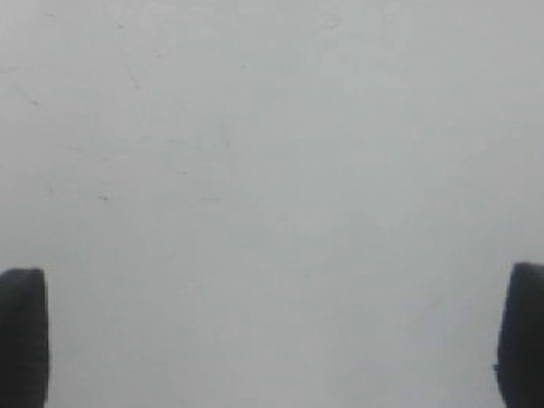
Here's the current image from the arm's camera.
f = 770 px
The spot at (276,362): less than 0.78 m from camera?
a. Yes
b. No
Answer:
a
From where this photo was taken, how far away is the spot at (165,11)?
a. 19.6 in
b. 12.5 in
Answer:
a
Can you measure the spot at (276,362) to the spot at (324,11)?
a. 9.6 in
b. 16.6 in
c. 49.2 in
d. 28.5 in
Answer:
a
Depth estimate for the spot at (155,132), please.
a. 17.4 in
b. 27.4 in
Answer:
a
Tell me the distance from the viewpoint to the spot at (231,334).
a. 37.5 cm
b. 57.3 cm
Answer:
a
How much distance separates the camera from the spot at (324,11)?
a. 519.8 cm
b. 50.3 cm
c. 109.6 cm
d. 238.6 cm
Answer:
b
